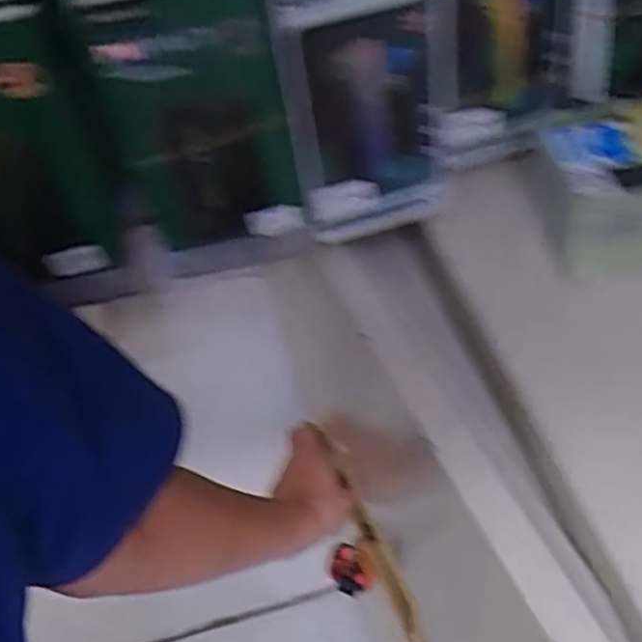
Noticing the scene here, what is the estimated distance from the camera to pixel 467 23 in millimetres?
436

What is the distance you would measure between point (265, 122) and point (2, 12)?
0.130 m

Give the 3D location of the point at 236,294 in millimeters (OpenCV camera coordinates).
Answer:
(-86, -27, 741)

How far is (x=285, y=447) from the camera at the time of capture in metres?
0.795

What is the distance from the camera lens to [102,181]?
393mm

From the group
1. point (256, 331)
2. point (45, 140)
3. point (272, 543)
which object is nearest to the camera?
point (45, 140)

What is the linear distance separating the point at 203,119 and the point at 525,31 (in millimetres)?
199

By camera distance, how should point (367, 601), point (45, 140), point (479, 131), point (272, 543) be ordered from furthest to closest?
1. point (367, 601)
2. point (272, 543)
3. point (479, 131)
4. point (45, 140)

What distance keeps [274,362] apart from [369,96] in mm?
411

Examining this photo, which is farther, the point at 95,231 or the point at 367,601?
the point at 367,601

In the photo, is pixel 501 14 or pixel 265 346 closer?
pixel 501 14

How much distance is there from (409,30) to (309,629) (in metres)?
1.272

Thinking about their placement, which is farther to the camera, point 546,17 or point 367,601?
point 367,601

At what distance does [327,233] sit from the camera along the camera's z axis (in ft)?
1.510

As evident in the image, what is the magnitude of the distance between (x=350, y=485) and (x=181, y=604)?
823mm

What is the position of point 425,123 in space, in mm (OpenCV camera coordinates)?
(61, -116, 421)

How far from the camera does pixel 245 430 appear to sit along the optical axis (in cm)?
79.6

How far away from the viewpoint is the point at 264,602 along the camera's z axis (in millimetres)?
1432

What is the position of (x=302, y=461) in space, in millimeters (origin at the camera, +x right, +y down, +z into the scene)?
(-20, 153, 795)

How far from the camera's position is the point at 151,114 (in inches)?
14.50

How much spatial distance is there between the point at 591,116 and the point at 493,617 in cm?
106.6

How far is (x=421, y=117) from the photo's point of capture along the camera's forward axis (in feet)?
1.373

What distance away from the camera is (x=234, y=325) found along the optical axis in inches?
29.83
